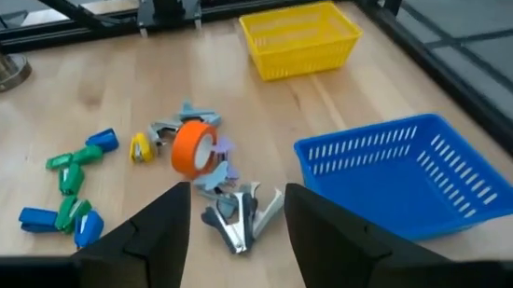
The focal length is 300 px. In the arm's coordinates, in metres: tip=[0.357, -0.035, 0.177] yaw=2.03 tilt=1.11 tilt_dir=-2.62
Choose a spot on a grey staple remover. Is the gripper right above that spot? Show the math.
Grey staple remover: at (242, 214)
Going straight down, the gripper lands: below the picture
Gap right in the picture ≈ -0.002 m
Gap up in the picture ≈ 0.086 m
Picture right, in the arm's axes = (cos(yaw), sin(yaw)) = (cos(2.03), sin(2.03)) = (-0.443, 0.896)
Picture up, in the arm's axes = (-sin(yaw), cos(yaw)) = (-0.896, -0.443)
Move = gap right × picture right + gap up × picture up = -0.002 × (-0.443, 0.896) + 0.086 × (-0.896, -0.443) = (-0.076, -0.040) m
New position = tip + move = (0.357, -0.035) + (-0.076, -0.040) = (0.281, -0.075) m
Length of the move = √((-0.076)² + (-0.040)²) = 0.086 m
Lined up (within 0.02 m)? 0.086 ≥ 0.02, so no
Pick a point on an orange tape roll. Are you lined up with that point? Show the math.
Orange tape roll: at (193, 146)
Going straight down, the gripper lands: below the picture
Gap right in the picture ≈ -0.049 m
Gap up in the picture ≈ 0.152 m
Picture right, in the arm's axes = (cos(yaw), sin(yaw)) = (cos(2.03), sin(2.03)) = (-0.443, 0.896)
Picture up, in the arm's axes = (-sin(yaw), cos(yaw)) = (-0.896, -0.443)
Move = gap right × picture right + gap up × picture up = -0.049 × (-0.443, 0.896) + 0.152 × (-0.896, -0.443) = (-0.114, -0.111) m
New position = tip + move = (0.357, -0.035) + (-0.114, -0.111) = (0.243, -0.146) m
Length of the move = √((-0.114)² + (-0.111)²) = 0.159 m
Lined up (within 0.02 m)? 0.159 ≥ 0.02, so no
